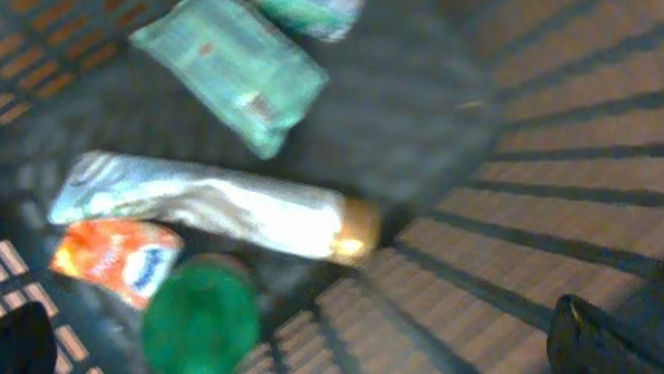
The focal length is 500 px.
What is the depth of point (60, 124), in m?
0.37
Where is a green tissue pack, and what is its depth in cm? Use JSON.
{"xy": [247, 71], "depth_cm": 34.9}
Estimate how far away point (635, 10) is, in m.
0.26
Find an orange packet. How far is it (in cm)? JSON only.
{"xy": [116, 254], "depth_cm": 33.9}
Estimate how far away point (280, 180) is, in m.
0.38
